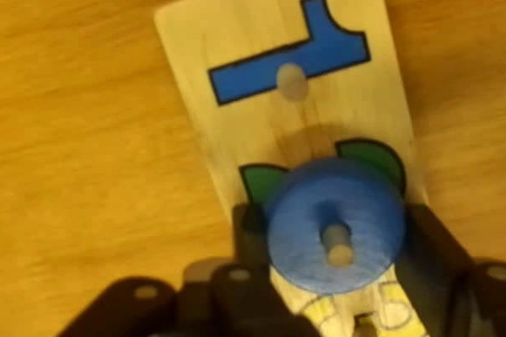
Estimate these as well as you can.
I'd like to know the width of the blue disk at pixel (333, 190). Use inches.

1.3 in

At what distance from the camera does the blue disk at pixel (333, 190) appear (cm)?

15.0 cm

